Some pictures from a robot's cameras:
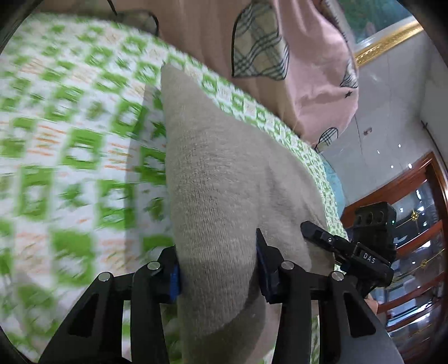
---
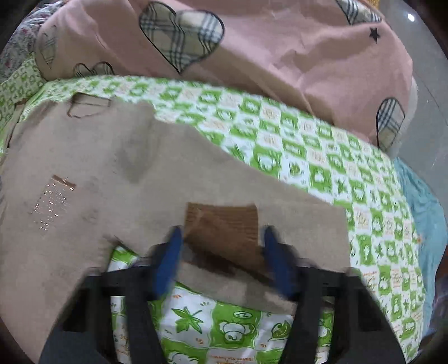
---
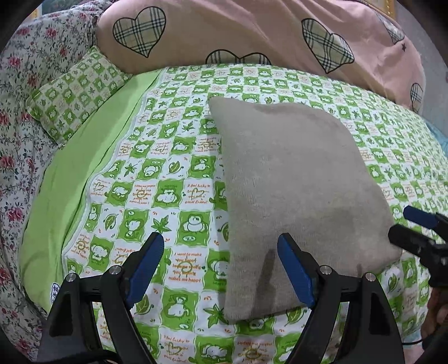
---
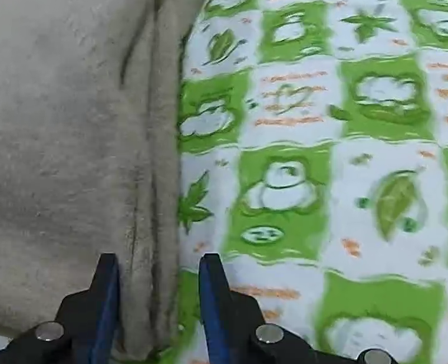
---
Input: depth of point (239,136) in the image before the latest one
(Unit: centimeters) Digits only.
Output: 21.5
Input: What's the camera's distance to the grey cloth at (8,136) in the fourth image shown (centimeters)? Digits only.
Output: 12.6
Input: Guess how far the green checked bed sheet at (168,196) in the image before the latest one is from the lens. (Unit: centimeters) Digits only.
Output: 22.9
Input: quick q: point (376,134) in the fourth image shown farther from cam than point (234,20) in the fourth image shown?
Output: no
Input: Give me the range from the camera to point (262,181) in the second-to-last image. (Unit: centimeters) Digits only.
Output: 17.9
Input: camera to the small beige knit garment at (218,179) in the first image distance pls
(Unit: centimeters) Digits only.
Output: 10.4
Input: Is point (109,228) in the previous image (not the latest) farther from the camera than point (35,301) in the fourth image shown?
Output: yes
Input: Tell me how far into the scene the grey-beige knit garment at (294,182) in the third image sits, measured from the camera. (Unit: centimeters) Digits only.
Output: 17.6
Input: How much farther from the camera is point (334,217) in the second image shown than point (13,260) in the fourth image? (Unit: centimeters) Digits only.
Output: 4.0
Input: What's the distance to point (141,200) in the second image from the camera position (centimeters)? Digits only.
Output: 15.3
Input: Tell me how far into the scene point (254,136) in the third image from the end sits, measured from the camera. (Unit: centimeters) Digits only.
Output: 22.5
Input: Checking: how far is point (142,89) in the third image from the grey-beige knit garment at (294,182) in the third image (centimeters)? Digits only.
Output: 48.3
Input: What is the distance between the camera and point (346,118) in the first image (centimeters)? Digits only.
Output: 57.0
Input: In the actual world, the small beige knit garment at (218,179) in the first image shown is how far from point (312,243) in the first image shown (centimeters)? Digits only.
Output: 16.3
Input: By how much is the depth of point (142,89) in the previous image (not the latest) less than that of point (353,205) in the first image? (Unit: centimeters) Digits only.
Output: 113.9
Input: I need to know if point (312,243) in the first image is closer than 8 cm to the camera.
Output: no
